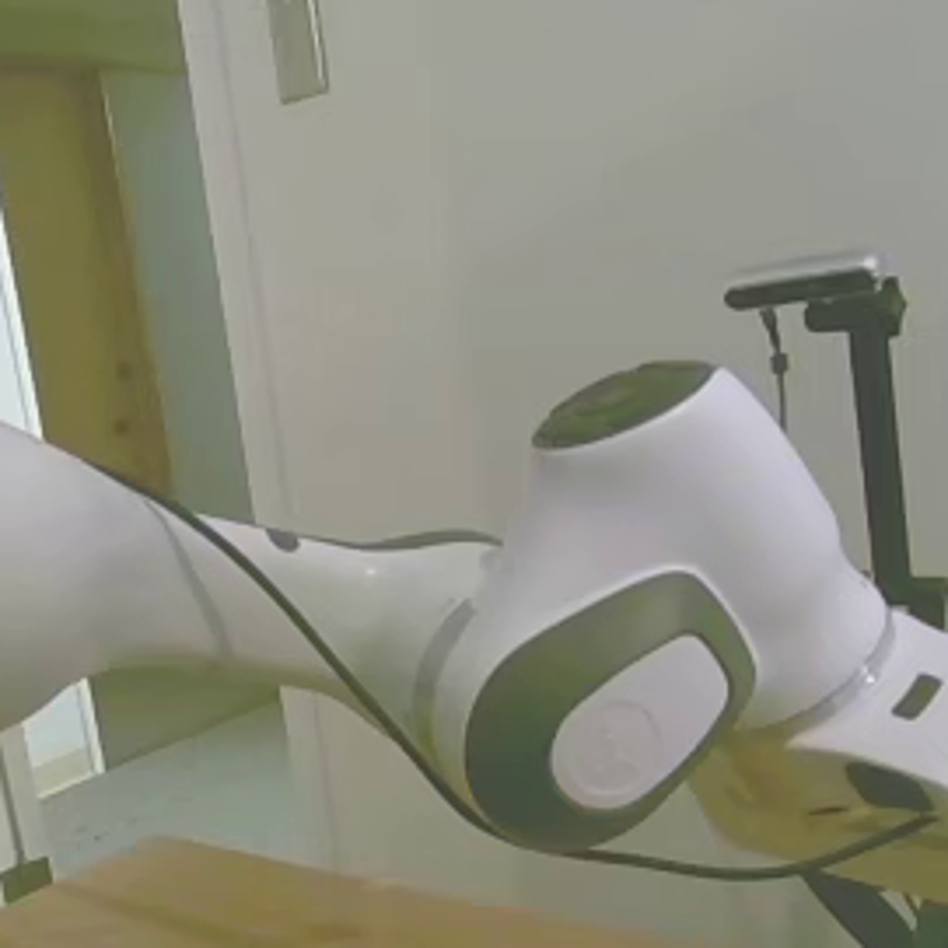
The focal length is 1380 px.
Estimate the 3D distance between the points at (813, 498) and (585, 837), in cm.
14.5
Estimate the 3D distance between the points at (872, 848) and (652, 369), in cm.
22.3
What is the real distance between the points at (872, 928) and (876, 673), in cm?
18.6
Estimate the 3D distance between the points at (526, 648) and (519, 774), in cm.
4.2
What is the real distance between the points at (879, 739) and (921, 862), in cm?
8.1
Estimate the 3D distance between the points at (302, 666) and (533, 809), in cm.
13.1
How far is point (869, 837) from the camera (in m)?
0.56
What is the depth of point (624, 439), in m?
0.46
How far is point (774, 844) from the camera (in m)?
0.63
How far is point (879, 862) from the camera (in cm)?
56.9
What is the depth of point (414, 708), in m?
0.50
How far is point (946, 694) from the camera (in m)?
0.49
